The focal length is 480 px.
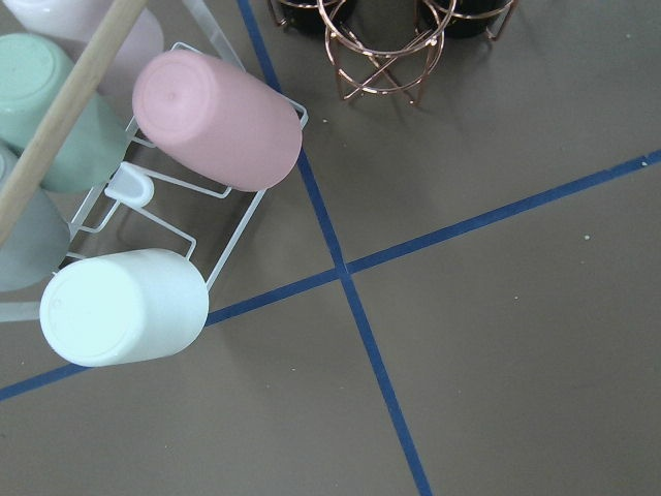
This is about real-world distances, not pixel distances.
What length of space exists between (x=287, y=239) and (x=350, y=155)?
89 mm

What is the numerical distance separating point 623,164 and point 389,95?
0.200m

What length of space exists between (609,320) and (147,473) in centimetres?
39.9

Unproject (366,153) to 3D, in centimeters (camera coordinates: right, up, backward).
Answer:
(3.0, 8.3, -40.7)

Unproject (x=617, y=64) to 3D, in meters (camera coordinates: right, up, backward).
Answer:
(0.238, 0.155, -0.398)

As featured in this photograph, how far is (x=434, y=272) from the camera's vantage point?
0.396 m

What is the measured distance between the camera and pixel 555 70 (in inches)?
15.79

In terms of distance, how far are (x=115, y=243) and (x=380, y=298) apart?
0.766ft

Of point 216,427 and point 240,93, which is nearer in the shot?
point 240,93

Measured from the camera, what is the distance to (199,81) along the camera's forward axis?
0.256 metres

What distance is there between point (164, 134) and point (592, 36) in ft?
1.178

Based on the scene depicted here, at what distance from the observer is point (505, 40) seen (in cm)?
40.6

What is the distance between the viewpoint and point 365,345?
396mm

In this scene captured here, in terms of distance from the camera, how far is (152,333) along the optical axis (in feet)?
0.859

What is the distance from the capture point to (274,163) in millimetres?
325

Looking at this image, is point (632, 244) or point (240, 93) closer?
point (240, 93)

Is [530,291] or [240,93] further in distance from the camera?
[530,291]

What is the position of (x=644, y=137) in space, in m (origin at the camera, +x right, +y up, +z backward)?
(0.257, 0.093, -0.392)

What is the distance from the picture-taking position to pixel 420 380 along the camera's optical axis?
0.391 m

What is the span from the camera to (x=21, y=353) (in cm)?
41.6
